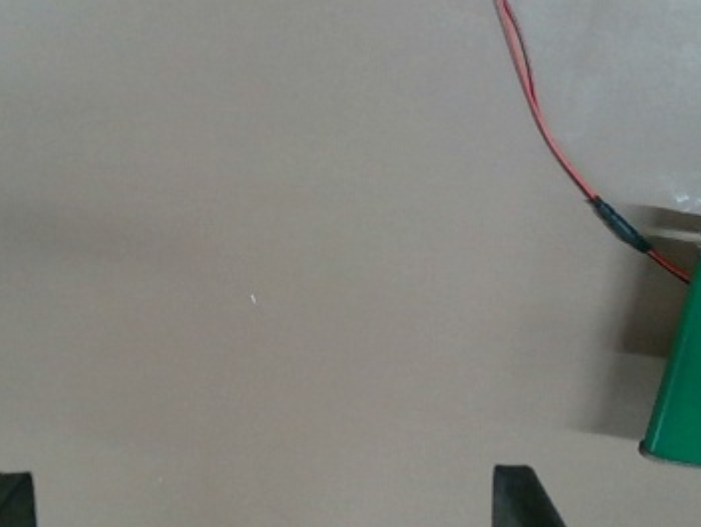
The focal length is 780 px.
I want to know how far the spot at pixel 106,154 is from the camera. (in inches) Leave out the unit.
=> 21.7
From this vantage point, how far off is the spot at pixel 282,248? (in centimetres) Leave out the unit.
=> 58.1
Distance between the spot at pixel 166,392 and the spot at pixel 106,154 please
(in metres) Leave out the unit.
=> 0.191
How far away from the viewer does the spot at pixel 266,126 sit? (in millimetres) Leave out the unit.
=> 552
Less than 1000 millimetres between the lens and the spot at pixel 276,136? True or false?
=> True.
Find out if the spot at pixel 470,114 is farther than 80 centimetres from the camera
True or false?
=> False.
